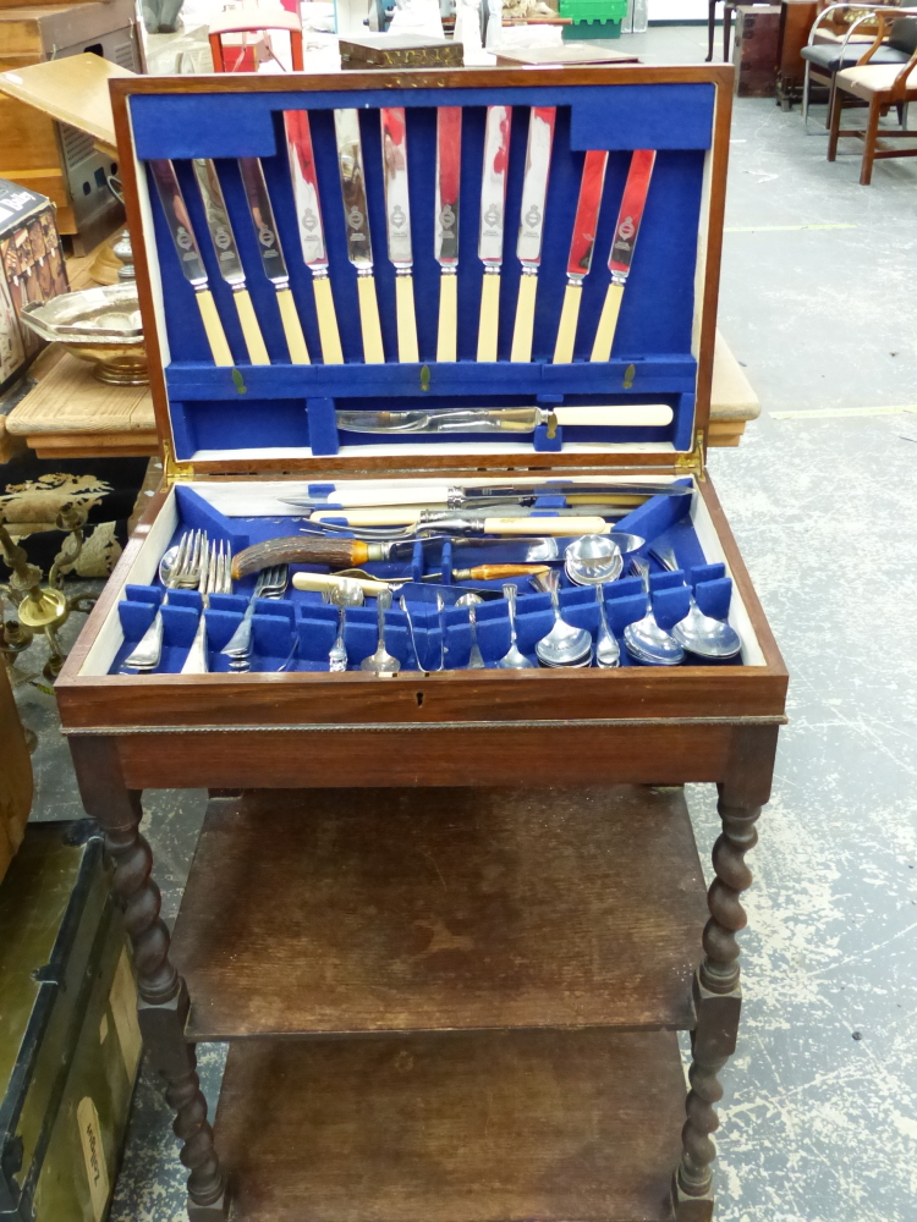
**Order the spoon @ [698, 622] and the knife @ [506, 418] by distance to the camera: which is closest?**
spoon

**depth from camera for the open box lid @ [317, 389]
In meters, please.**
1.49

**How far back from the lens is the fork @ [171, 583], in meters?**
1.37

**From where this photo was taken, how far away is point [62, 952], in meters?**
1.40

**What's the z-distance of point [401, 640] from the camera, in meters?**
1.30

